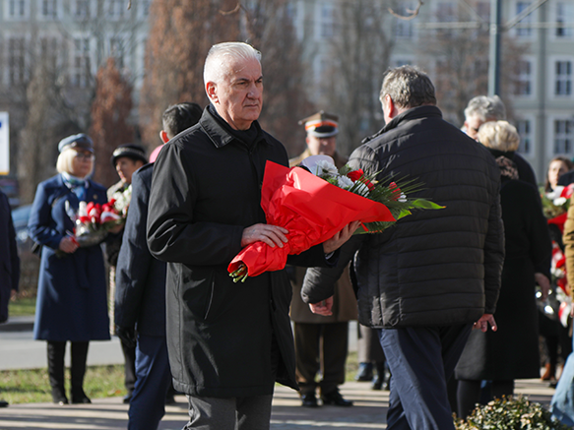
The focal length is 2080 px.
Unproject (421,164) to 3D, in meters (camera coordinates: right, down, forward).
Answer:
(0.62, -0.23, 9.64)

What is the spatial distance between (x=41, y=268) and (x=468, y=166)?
29.4ft

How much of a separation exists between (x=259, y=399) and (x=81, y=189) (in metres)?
10.1

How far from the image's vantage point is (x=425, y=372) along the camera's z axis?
931 centimetres

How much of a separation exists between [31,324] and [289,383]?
85.7 feet

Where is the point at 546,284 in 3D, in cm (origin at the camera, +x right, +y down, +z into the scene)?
(165, 44, 1324)

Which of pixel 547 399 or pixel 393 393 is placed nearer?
pixel 393 393

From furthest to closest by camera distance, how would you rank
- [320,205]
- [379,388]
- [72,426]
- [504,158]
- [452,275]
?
[379,388]
[72,426]
[504,158]
[452,275]
[320,205]

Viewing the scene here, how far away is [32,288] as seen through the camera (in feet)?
141

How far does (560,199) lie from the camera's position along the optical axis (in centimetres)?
1754

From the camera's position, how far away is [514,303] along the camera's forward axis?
12.8 m

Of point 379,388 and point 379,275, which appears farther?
point 379,388

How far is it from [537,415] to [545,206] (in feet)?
22.2

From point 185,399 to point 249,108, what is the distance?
1035 centimetres

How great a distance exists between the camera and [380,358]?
18.7 meters

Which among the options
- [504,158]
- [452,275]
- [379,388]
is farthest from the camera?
[379,388]

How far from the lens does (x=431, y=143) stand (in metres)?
9.74

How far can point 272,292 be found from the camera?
8.14 meters

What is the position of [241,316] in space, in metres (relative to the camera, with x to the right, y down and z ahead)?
(-0.17, 0.39, 8.00)

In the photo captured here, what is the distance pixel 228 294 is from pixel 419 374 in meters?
1.59

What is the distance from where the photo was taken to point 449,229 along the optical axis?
9545 mm

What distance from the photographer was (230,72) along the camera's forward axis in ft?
26.7

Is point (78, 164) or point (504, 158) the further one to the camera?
point (78, 164)
